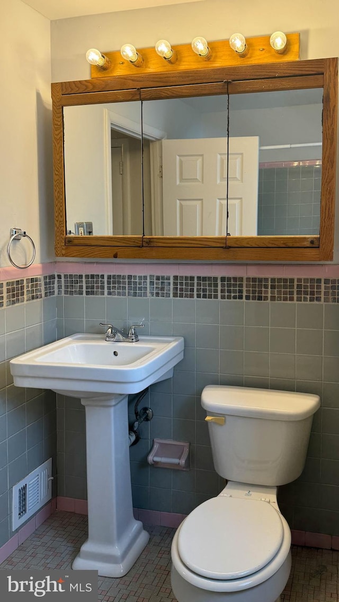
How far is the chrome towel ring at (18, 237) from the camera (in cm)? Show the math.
Opposite edges: (21, 229), (21, 270)
Real size ≈ 16.7 cm
Size in pixels = 270 − 229 = 41 px
Focal length ≈ 540 px
Distance = focal length × real size / size in pixels = 540 × 16.7 / 41 = 220.0 cm
